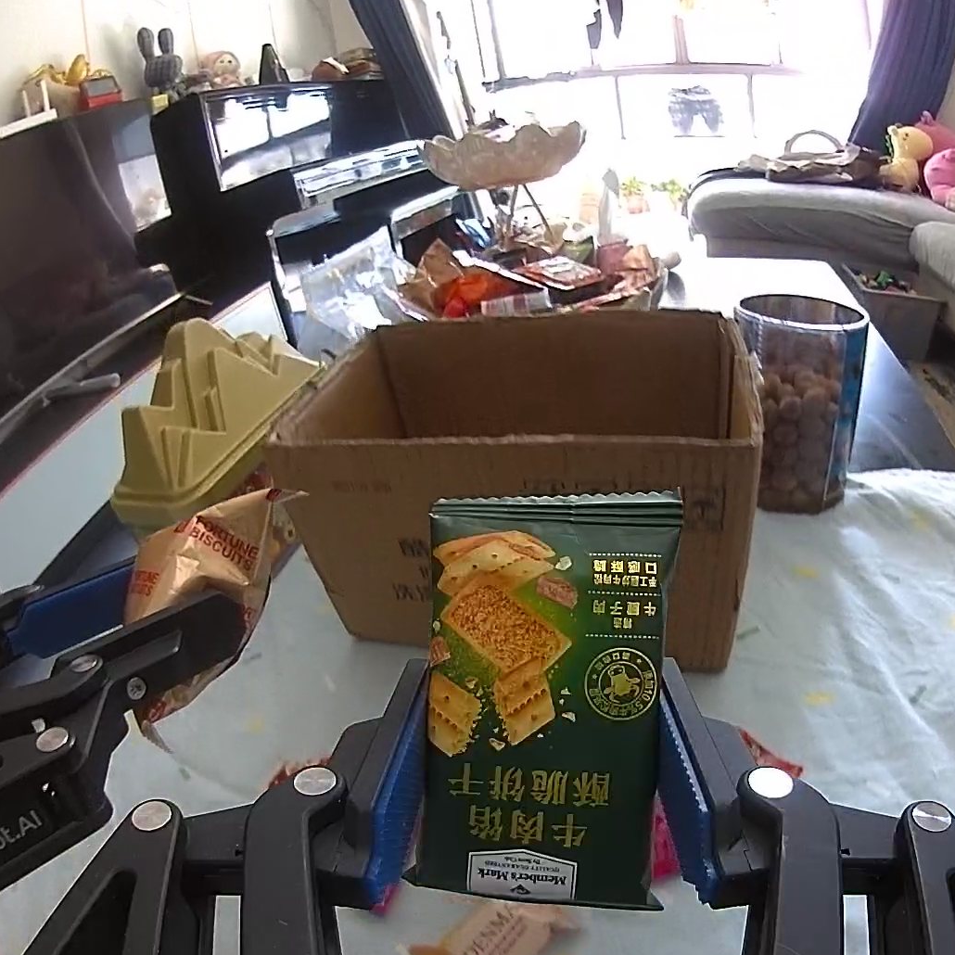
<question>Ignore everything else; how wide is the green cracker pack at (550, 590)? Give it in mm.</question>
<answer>43</answer>
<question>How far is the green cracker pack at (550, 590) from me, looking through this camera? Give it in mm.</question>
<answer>110</answer>
